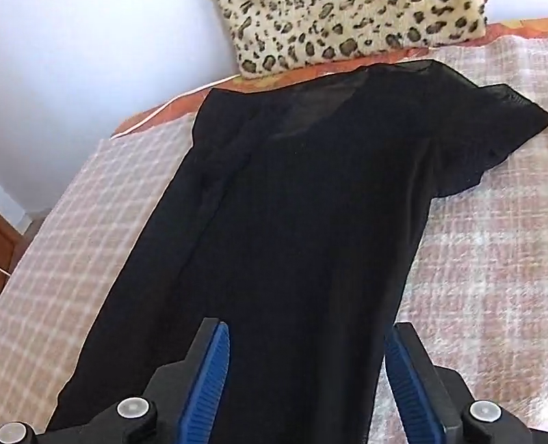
the spot at x=354, y=166 distance from lens (centimeters) ... 36
range offset the spot at x=24, y=128 behind the spot at x=179, y=333 (centimeters) ... 84
the spot at x=59, y=132 ↔ the spot at x=179, y=333 distance (centimeters) ... 103
